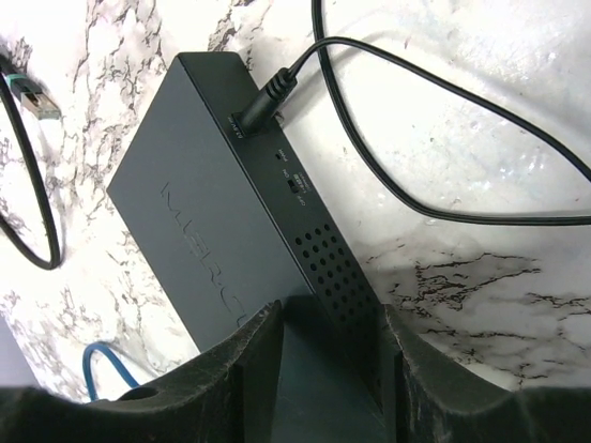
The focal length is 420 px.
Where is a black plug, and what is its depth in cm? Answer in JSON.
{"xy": [272, 95], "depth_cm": 13.4}
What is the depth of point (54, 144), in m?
0.28
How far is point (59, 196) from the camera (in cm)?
31.4
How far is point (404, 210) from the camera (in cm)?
13.5
